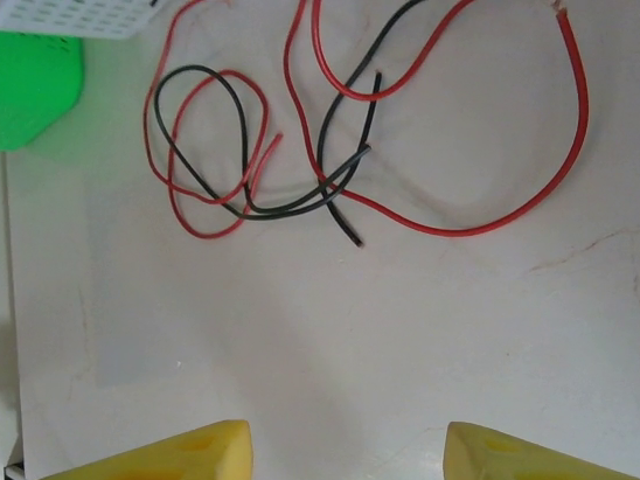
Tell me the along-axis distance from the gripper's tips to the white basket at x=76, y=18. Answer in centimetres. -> 28.0 cm
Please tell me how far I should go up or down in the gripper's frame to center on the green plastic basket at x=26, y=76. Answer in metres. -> 0.054 m up
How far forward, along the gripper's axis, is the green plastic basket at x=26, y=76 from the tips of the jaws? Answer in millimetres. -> 343 mm
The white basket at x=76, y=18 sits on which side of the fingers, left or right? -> Left
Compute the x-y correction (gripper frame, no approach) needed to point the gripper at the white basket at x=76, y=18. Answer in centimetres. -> 18.2 cm to the left; 9.2 cm up
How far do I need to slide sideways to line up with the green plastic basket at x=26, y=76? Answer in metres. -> 0.268 m to the left
